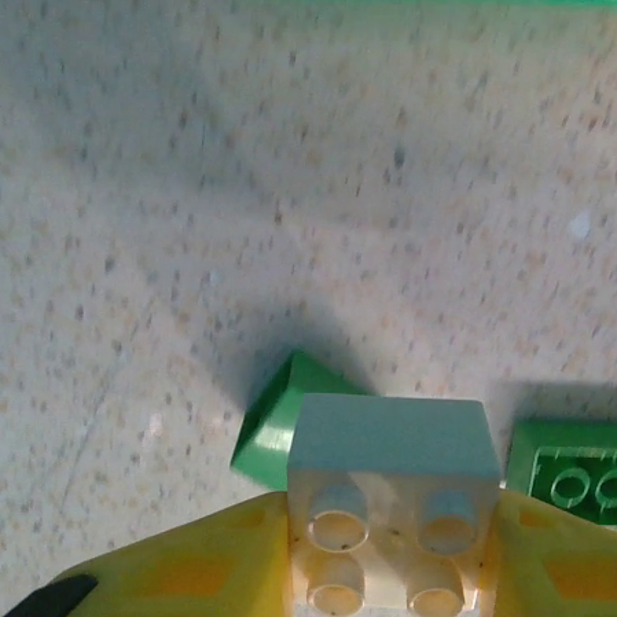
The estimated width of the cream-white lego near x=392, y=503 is 3.1 centimetres.
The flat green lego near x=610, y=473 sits 17.9 centimetres from the camera.
